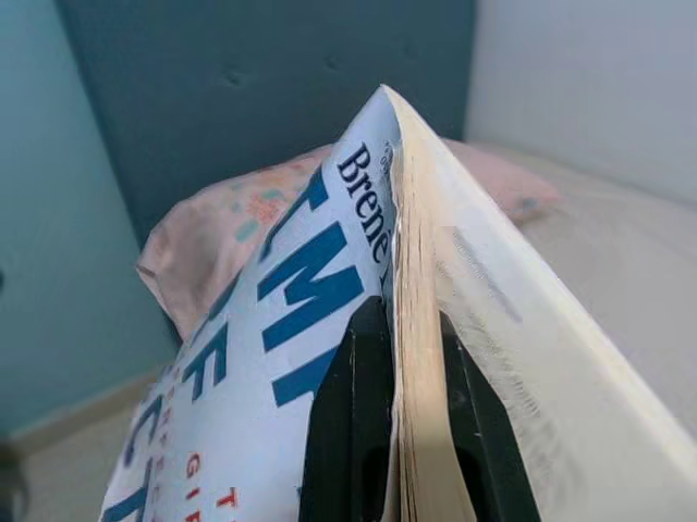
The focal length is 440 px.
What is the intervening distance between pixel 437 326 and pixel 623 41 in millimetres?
991

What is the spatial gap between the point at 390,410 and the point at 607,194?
0.970 meters

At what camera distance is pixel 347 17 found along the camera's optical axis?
83.4 centimetres

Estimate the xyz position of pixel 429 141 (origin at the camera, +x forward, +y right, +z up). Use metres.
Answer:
(0.124, 0.023, 0.032)

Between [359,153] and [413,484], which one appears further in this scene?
[359,153]

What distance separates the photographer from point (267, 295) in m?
0.165

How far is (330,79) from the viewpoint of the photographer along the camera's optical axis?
869 mm

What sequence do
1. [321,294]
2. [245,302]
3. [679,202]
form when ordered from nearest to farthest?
[321,294] < [245,302] < [679,202]

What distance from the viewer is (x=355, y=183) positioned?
0.145 meters

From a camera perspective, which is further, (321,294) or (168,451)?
(168,451)

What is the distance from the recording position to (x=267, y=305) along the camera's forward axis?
162 millimetres

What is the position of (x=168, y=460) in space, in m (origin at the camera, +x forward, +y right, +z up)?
(0.181, -0.074, -0.084)

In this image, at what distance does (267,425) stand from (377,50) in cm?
90.2

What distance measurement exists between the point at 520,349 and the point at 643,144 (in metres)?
0.954

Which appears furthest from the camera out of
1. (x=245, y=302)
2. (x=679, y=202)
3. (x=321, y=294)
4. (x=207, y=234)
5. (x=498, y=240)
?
(x=679, y=202)

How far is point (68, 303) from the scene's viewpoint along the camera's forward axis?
0.855m

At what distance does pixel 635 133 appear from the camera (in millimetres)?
865

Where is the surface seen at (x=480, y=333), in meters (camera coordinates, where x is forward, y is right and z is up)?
(0.110, 0.033, -0.019)

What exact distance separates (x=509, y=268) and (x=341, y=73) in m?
0.851

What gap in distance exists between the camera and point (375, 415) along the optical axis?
0.070m

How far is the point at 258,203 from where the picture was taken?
0.627 meters

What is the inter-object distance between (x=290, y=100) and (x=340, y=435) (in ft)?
2.759

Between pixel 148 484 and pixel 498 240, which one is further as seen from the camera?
pixel 148 484
